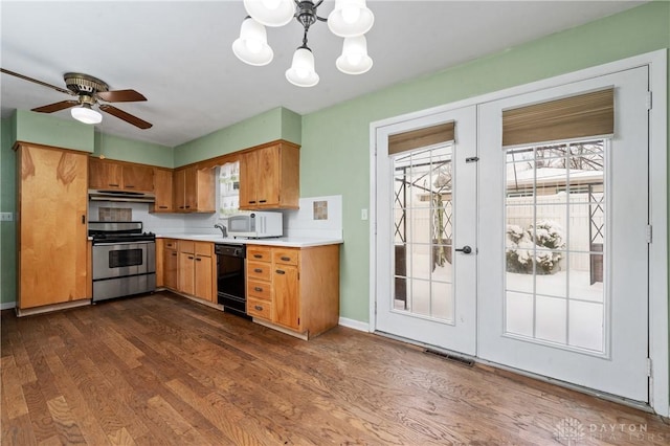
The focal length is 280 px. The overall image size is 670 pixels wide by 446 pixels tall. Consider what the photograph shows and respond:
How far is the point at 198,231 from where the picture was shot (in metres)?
5.13

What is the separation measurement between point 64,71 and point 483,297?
4065 millimetres

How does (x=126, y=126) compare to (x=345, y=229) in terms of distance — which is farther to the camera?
(x=126, y=126)

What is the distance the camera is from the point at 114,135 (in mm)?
4301

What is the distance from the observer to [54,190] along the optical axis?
11.6 ft

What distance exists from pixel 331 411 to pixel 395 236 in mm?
1597

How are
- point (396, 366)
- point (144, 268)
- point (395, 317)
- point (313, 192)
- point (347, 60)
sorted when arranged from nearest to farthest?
1. point (347, 60)
2. point (396, 366)
3. point (395, 317)
4. point (313, 192)
5. point (144, 268)

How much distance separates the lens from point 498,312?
2.21 m

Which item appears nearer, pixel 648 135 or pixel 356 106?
pixel 648 135

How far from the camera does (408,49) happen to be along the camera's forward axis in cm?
218

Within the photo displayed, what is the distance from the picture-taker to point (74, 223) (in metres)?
3.68

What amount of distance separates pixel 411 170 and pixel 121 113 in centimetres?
289

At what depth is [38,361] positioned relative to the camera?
88.6 inches

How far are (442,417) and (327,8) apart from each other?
258cm

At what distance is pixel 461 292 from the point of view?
2.38 meters

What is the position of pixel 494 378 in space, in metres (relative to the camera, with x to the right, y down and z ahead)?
(1.16, 1.13, 2.04)

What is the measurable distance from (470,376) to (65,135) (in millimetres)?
5199

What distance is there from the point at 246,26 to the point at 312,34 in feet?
2.50

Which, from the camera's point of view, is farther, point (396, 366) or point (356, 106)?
point (356, 106)

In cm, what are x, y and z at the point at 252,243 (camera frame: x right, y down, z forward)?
(-90, 22, 309)

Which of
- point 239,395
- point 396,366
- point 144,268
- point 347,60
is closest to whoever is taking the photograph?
point 347,60

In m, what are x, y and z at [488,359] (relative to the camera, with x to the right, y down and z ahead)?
(1.23, 1.09, 2.24)

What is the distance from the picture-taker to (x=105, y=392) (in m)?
1.87
